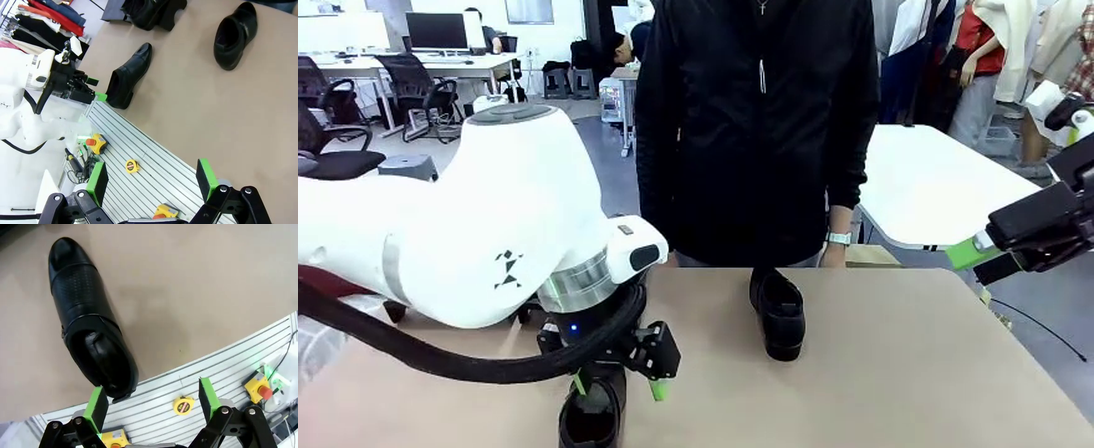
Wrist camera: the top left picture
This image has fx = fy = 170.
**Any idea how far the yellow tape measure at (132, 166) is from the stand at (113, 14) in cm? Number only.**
73.1

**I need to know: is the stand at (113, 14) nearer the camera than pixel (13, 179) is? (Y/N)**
Y.

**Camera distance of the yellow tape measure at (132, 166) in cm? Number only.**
70.8

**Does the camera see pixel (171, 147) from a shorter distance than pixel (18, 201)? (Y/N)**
Y.

